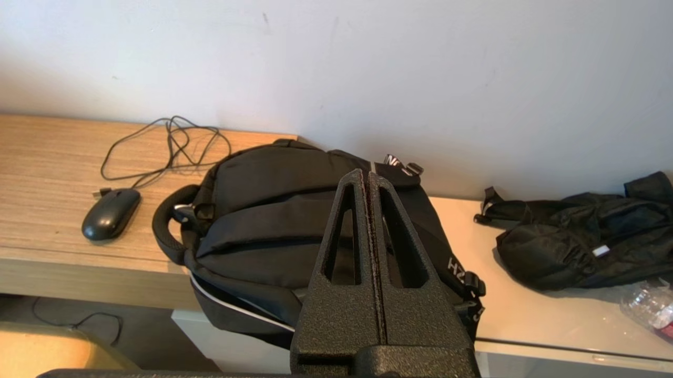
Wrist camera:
**Question:** So how far away from us is the black backpack at (295, 210) in this picture in cm?
**Answer:** 47.9 centimetres

**Question:** Which is nearest the camera out of point (307, 220) and point (284, 123)?
**Answer:** point (307, 220)

**Question:** Please estimate how far the black backpack at (295, 210) lies from point (307, 220). Give it in cm.
**Answer:** 2.8 centimetres

**Question:** the depth at point (121, 324) in cm?
**Answer:** 137.8 centimetres

**Question:** Okay, point (200, 17) versus point (101, 113): which one's closer to the camera?
**Answer:** point (200, 17)

**Question:** please estimate depth for point (311, 99)
Give it in cm.
**Answer:** 72.5 centimetres

**Question:** At what distance from the camera does point (161, 64) appear in cm?
**Answer:** 70.1 centimetres

